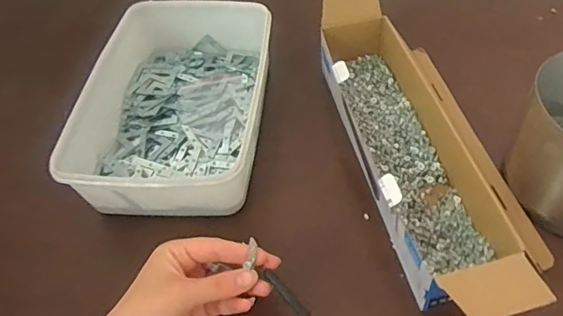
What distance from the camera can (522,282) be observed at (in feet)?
1.141

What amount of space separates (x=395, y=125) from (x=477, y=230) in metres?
0.151

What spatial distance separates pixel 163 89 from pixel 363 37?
253 millimetres

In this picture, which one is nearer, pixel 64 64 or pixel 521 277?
pixel 521 277

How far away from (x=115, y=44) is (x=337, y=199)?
31.2 centimetres

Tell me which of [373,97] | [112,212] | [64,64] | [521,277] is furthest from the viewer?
[64,64]

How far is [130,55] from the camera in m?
0.611

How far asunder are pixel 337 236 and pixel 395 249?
2.33 inches

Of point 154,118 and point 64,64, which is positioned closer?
point 154,118

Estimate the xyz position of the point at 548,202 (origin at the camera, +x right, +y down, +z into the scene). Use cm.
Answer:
(26.2, 4.4, 44.9)

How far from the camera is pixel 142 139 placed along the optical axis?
55.7cm

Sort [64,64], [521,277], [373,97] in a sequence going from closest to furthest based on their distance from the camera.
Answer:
[521,277] < [373,97] < [64,64]

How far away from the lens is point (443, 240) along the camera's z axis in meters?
0.448

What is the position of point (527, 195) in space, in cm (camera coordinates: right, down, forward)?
(24.8, 3.8, 46.1)

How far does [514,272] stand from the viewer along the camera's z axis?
0.356 meters

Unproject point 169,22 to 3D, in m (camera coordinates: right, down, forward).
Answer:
(-0.139, -0.172, 0.623)

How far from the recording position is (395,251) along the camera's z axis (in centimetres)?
45.7

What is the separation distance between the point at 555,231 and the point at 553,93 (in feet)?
0.542

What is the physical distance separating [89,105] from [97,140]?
0.037 m

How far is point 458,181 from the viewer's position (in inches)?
19.01

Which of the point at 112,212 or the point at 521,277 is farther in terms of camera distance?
the point at 112,212

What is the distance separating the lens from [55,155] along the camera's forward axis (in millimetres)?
462

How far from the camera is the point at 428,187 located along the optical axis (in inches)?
19.38
